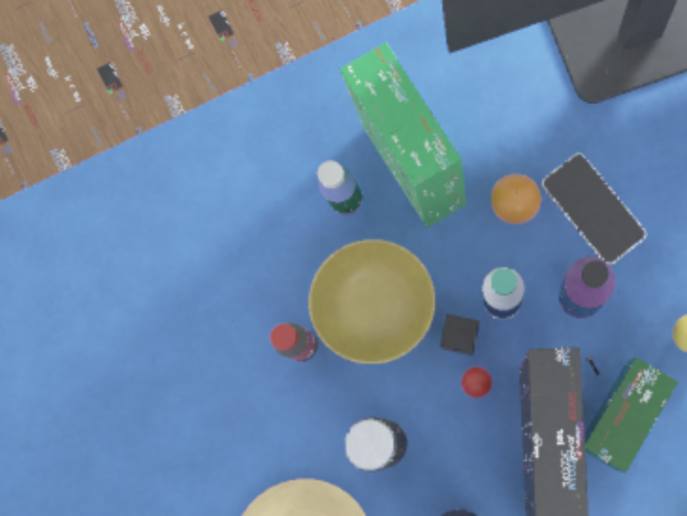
The distance from the camera to the bottle at 294,341 is 1.1 meters.
The z-distance from the camera to point 415,164 is 1.0 meters.
Between the box at 405,134 and point 149,371, the more distant from the lens is point 149,371.
Measured from the camera, point 467,40 is 1.1 meters away.
The camera is separated from point 377,307 by 1.2 meters.
From the viewpoint of this photo, point 245,255 is 1.3 meters away.
Point 369,285 lies at roughly 1.2 meters from the camera.
